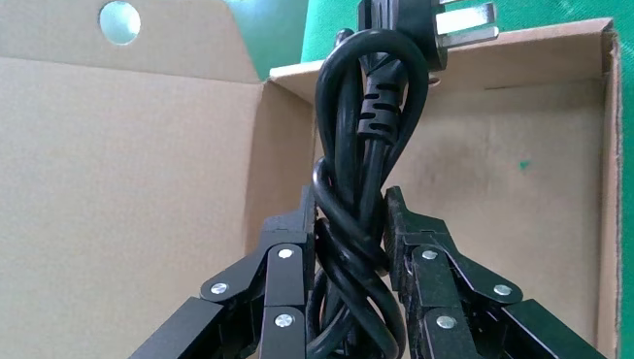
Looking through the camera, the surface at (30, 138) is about 29.7 cm away.
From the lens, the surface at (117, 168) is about 29.1 cm away.
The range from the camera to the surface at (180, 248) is 28.1 cm.
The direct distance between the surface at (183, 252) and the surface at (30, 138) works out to 13.6 cm.
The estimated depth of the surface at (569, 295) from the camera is 23.7 cm.
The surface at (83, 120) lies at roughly 29.7 cm from the camera.
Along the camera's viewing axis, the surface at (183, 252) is 28.0 cm out.
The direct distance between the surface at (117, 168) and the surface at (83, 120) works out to 4.2 cm.
